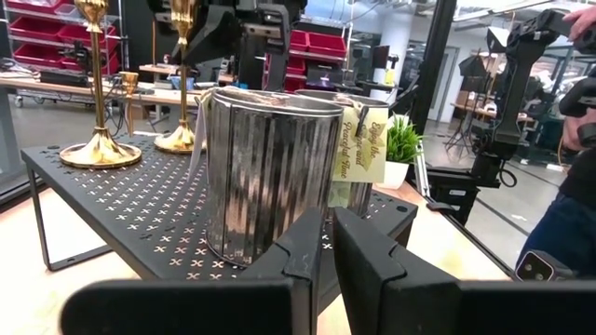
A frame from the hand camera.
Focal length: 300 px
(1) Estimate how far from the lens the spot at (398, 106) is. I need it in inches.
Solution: 31.5 inches.
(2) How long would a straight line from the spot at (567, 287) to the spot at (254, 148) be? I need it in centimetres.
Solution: 12.8 centimetres.
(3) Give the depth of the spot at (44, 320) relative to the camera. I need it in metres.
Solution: 0.272 metres.
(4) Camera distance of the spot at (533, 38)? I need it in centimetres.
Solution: 64.8 centimetres.
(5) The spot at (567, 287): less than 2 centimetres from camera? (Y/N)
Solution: N.
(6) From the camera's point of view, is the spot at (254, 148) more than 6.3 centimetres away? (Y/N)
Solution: Y.
